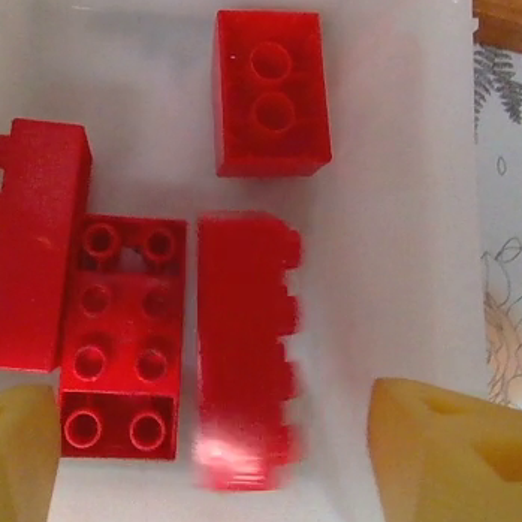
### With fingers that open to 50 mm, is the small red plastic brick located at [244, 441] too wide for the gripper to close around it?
no

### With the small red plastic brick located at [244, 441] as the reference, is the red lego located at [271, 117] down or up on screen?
up

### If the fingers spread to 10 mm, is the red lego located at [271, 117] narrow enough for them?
no

